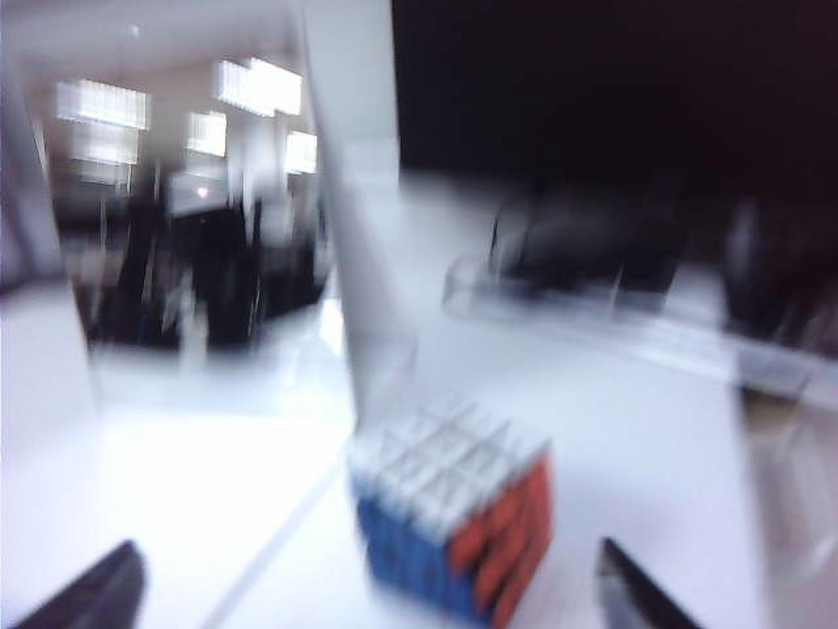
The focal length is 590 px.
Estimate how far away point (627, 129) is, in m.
0.424
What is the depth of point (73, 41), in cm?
32.6
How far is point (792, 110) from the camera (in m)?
0.349
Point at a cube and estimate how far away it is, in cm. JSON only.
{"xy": [449, 484], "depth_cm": 20.8}
